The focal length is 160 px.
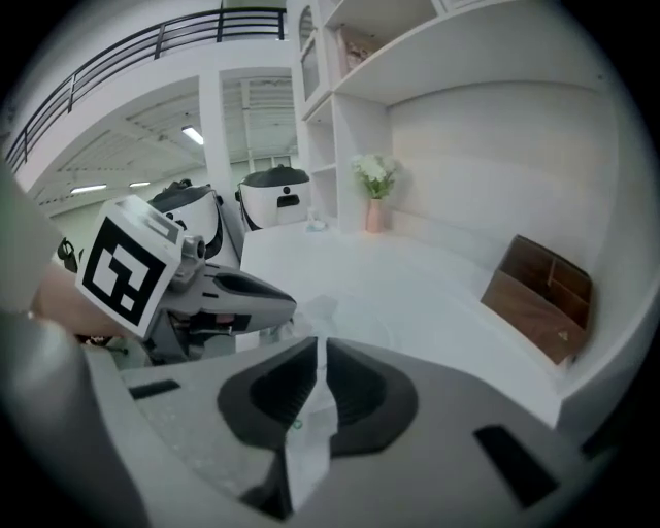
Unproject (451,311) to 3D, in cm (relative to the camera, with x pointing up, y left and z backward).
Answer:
(-8.7, -22.5, -21.9)

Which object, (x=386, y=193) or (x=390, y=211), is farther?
(x=390, y=211)

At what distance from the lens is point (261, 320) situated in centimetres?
13.5

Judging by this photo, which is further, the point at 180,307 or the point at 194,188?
the point at 194,188

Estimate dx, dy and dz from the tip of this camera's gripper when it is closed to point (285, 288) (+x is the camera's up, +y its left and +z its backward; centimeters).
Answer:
(-0.1, 7.2, -21.3)

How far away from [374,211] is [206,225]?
1.027m

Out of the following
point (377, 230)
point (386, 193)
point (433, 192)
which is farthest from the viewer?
point (377, 230)

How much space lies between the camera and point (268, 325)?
0.143 meters

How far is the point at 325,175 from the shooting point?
70.2cm

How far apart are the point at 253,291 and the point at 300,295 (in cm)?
13.5

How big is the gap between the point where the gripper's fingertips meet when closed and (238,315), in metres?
0.064

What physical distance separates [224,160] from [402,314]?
1826mm

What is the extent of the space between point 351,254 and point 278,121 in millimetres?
3868

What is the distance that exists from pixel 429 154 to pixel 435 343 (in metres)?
0.537

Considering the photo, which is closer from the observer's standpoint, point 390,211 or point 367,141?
point 367,141

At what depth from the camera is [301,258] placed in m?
0.434

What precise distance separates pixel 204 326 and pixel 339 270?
30.0 cm

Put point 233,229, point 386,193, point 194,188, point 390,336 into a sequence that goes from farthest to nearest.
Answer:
point 233,229
point 194,188
point 386,193
point 390,336

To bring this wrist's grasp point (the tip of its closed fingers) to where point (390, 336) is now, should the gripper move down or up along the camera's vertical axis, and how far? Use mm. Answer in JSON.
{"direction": "down", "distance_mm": 55}

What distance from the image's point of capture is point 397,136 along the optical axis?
456mm

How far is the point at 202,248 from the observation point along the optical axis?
0.130 metres

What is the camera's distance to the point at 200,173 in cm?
365.4

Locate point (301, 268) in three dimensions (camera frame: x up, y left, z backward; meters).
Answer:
(-0.016, 0.052, -0.385)

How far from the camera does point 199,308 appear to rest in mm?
91

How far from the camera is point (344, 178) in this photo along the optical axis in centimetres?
49.4

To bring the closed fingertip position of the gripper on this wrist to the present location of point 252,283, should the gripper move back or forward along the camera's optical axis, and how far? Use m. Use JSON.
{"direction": "forward", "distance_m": 0.065}

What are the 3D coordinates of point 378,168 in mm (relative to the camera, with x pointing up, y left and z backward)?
(276, -166, -399)
